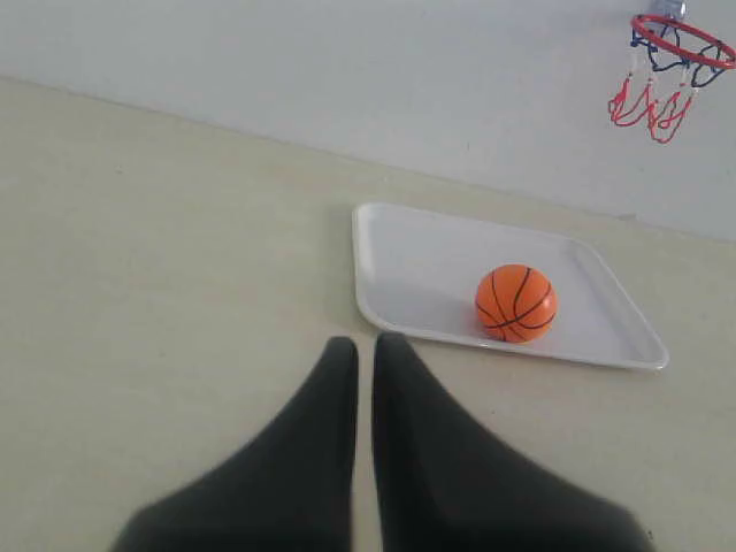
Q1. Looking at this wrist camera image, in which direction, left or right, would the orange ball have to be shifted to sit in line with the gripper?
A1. Left.

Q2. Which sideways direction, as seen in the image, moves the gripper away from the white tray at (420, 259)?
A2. Left.

